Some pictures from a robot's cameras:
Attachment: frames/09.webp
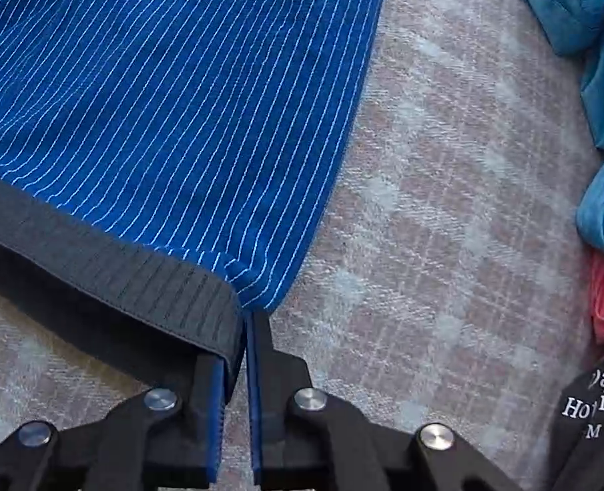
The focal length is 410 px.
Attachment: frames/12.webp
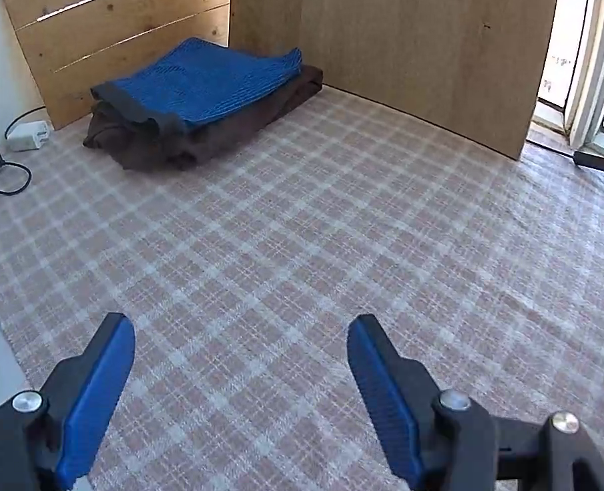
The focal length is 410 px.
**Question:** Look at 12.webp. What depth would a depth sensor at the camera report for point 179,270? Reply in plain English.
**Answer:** It's 14.3 inches away.

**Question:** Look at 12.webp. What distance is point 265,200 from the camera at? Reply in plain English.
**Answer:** 16.9 inches, roughly.

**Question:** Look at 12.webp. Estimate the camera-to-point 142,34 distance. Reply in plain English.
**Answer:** Estimated at 23.9 inches.

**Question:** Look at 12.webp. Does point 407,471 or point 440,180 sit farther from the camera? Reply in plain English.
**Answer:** point 440,180

